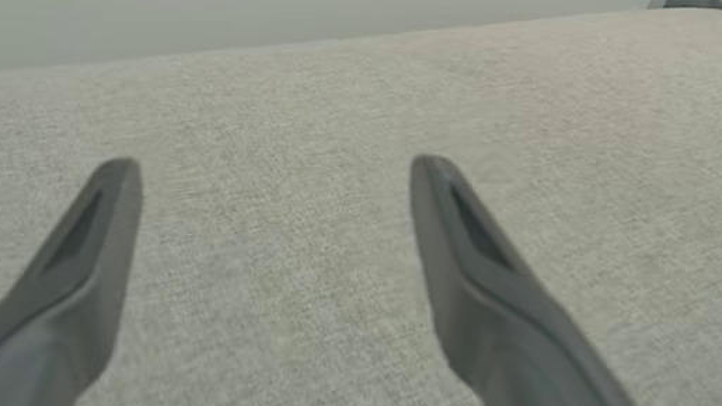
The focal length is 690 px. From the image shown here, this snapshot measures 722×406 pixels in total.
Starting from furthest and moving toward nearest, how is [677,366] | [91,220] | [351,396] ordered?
[677,366] > [351,396] > [91,220]

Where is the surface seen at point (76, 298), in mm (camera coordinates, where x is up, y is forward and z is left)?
(-11, 75, 32)

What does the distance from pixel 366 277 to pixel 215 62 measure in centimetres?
16.7

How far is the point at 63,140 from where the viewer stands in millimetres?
252

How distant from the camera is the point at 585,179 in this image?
1.005 ft

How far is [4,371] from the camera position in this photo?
0.07 metres

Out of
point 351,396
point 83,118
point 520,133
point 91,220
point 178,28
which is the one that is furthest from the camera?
point 178,28

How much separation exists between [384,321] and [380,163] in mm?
85

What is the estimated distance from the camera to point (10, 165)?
232 mm

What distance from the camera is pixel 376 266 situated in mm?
233

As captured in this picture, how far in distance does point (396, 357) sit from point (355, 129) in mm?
121

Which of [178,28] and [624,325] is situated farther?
[178,28]

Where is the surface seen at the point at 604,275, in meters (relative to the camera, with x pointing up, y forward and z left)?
(-0.024, 0.259, -0.084)

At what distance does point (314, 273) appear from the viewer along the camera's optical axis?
22.4 cm

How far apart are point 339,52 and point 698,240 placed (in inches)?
7.60

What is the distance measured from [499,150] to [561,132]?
43 millimetres

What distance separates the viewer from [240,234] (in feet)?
0.75

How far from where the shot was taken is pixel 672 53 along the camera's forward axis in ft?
1.53

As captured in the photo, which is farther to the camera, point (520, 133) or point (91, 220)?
point (520, 133)

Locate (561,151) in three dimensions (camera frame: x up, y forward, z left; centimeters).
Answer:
(2.4, 32.2, -8.8)

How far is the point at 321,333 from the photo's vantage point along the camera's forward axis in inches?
8.13

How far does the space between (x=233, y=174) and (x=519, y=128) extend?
14.5 cm

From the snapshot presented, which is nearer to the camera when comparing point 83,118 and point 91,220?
point 91,220
